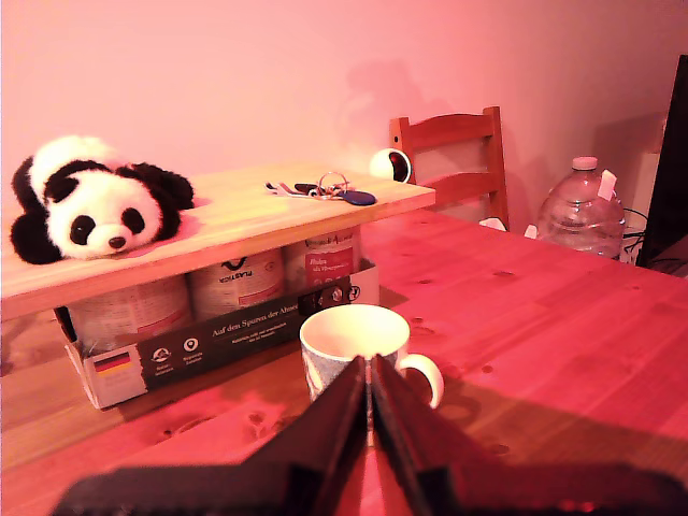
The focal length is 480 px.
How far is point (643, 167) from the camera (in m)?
1.963
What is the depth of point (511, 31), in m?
1.204
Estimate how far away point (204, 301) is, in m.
0.473
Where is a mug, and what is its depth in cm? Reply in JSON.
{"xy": [342, 332], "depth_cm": 40.6}
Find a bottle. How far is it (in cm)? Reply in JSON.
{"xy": [582, 217], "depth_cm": 99.8}
